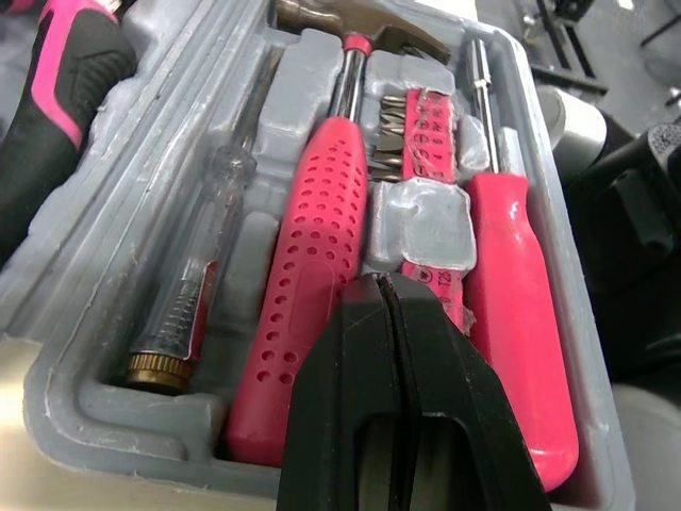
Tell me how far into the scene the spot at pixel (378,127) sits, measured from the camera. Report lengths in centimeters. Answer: I'd estimate 14.3 centimeters.
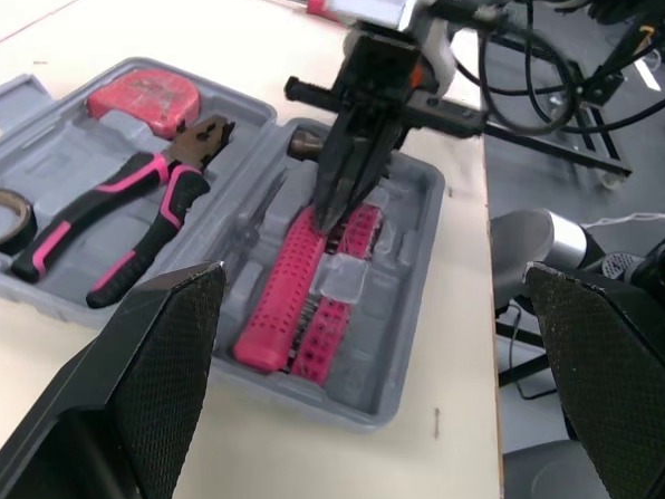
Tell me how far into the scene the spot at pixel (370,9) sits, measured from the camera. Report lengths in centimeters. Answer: I'd estimate 17.0 centimeters.
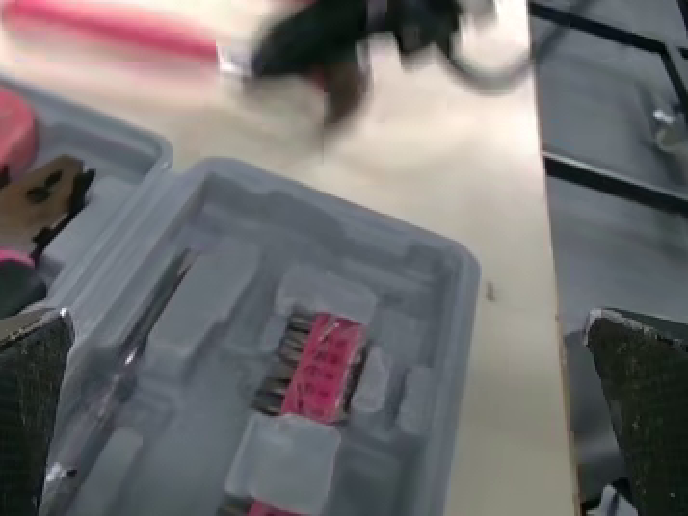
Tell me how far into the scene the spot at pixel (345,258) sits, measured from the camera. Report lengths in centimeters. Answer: I'd estimate 30.0 centimeters.
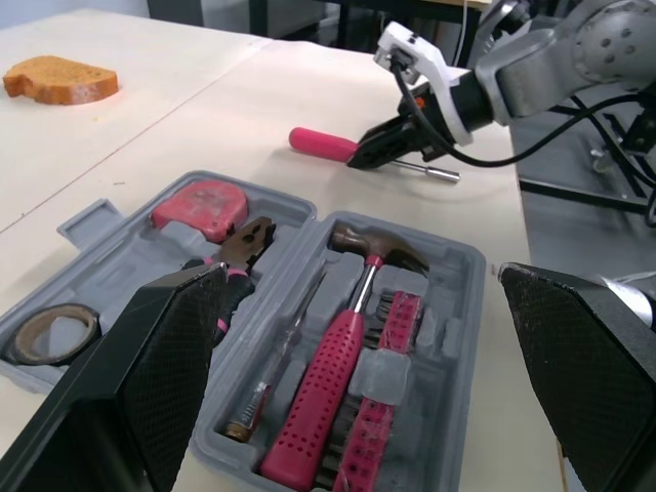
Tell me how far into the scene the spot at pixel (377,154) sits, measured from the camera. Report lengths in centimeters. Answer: I'd estimate 38.4 centimeters.
